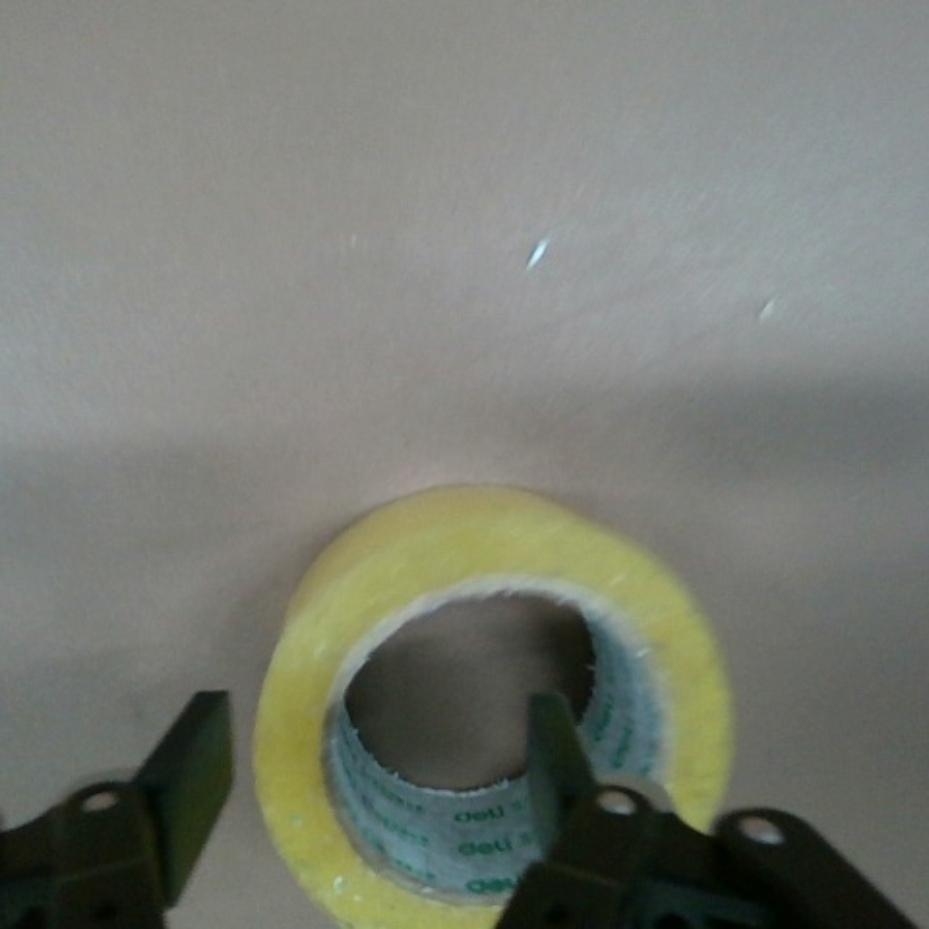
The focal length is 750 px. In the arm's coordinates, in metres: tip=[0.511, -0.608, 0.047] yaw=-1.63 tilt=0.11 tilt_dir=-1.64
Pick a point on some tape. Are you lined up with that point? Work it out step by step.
Tape: at (389, 852)
Going straight down, the gripper lands at: (369, 678)
Error right in the picture ≈ 0.003 m
Error up in the picture ≈ -0.029 m
Picture right, in the arm's axes = (cos(yaw), sin(yaw)) = (cos(-1.63), sin(-1.63)) = (-0.059, -0.998)
Picture up, in the arm's axes = (-sin(yaw), cos(yaw)) = (0.998, -0.059)
Move = error right · picture right + error up · picture up = 0.003 · (-0.059, -0.998) + (-0.029) · (0.998, -0.059) = (-0.029, -0.001) m
Target = tip + move = (0.511, -0.608) + (-0.029, -0.001) = (0.482, -0.609) m
Length of the move = √((-0.029)² + (-0.001)²) = 0.029 m
Lined up (within 0.02 m)? 0.029 ≥ 0.02, so no
